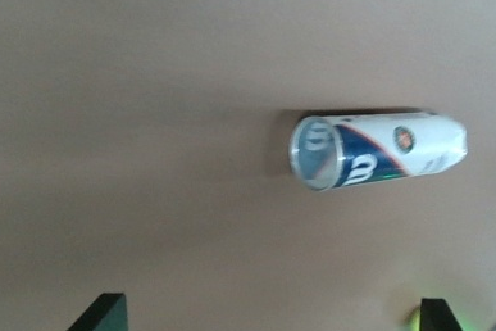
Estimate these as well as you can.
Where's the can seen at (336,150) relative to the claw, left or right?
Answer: right
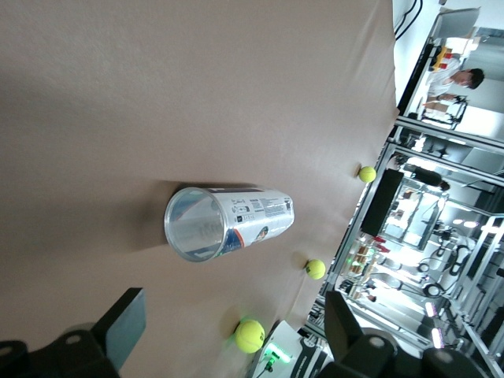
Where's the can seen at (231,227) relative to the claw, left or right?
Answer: left
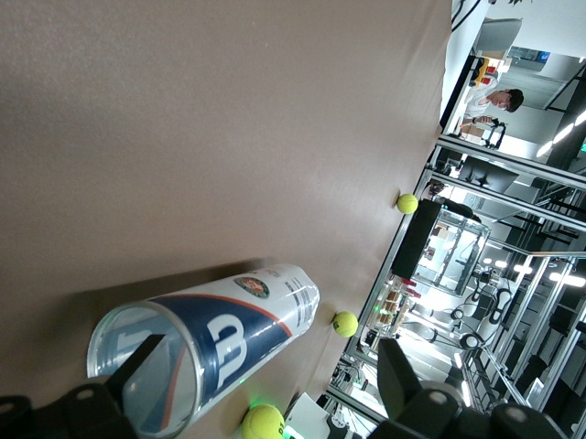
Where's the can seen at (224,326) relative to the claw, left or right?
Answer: left
